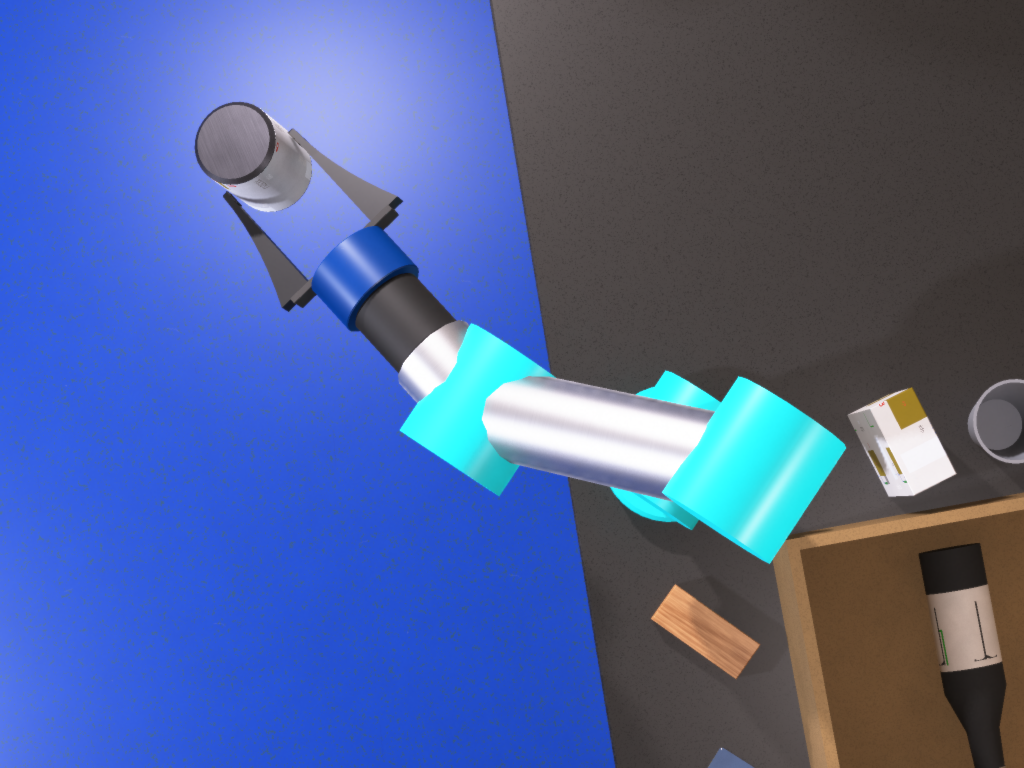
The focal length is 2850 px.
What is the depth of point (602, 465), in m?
2.29
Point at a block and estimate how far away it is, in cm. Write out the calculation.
Position in the image: (705, 631)
Edge pixels: (663, 601), (747, 661)
Size in the image = √((747 − 663)² + (661 − 601)²) = 103 px
True size ≈ 10.0 cm
Depth = focal length × true size ÷ size in the image = 2850 × 10.0 ÷ 103 = 276.7 cm
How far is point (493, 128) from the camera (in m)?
3.73
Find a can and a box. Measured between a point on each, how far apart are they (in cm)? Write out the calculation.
Can: at (252, 157), depth ≈ 245.5 cm
Box: at (902, 444), depth ≈ 260.8 cm
Gap across the image ≈ 63.4 cm
Depth gap = 260.8 − 245.5 = 15.3 cm
Straight-line distance = √(gap across the image² + depth gap²) = √(63.4² + 15.3²) = 65.2 cm
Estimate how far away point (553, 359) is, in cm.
278.5
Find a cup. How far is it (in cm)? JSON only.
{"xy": [1000, 421], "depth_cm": 278.0}
